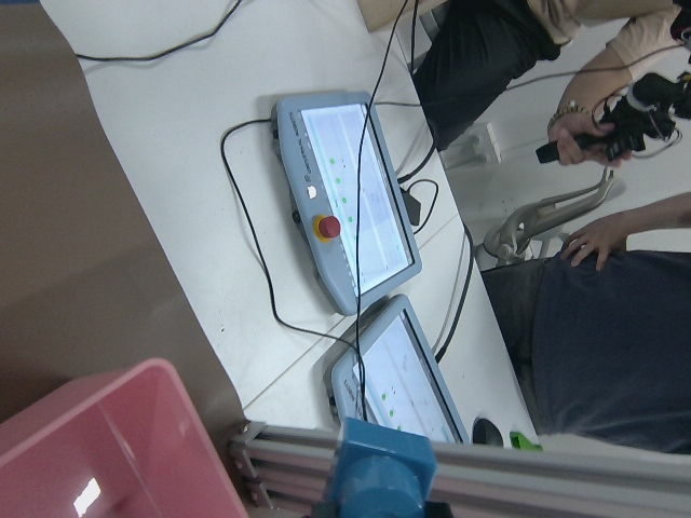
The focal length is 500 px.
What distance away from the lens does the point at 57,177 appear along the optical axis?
1.168 ft

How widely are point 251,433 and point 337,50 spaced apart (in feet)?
2.11

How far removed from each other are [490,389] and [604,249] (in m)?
0.39

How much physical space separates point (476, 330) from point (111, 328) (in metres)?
0.80

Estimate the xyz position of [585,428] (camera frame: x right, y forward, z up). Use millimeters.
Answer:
(498, 1042, -347)

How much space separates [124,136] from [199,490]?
37.2cm

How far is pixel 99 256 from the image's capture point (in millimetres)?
370

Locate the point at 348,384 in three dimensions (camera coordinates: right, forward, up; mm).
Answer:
(3, 659, -161)

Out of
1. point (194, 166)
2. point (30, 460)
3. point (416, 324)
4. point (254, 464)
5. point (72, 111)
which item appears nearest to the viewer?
point (30, 460)

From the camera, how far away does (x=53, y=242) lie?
0.35 m

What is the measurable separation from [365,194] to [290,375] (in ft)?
0.96

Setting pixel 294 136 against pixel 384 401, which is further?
pixel 384 401

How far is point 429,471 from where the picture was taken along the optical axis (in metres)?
0.16

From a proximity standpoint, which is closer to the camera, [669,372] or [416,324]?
[416,324]

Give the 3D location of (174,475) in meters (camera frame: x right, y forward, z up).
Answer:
(-0.103, 0.301, -0.128)

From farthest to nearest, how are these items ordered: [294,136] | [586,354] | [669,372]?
[586,354] > [669,372] > [294,136]

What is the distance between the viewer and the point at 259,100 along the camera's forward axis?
67.2 centimetres

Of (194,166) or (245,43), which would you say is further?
(245,43)

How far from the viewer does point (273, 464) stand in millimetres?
390

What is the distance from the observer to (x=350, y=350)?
27.01 inches

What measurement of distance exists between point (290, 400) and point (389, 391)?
0.17 meters

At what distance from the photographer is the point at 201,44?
0.61 meters

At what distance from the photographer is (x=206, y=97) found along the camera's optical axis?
605 mm
